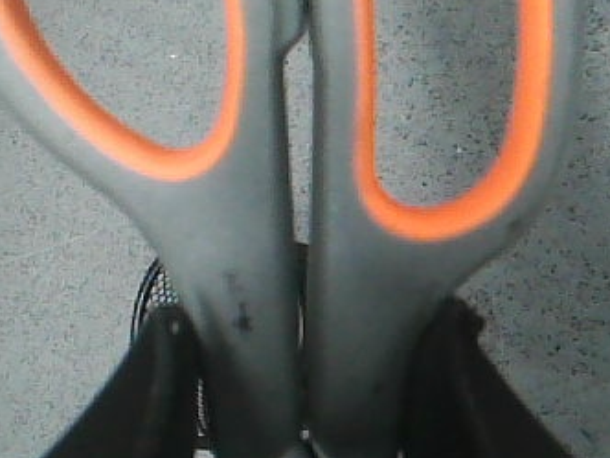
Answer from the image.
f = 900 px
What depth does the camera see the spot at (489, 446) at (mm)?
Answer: 84 mm
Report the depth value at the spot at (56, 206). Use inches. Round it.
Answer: 23 in
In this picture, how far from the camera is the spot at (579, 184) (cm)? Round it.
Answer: 39 cm
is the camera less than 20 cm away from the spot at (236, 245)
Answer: Yes
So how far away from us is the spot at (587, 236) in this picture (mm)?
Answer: 388 mm
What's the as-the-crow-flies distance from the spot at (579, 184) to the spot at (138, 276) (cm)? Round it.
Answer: 26 cm
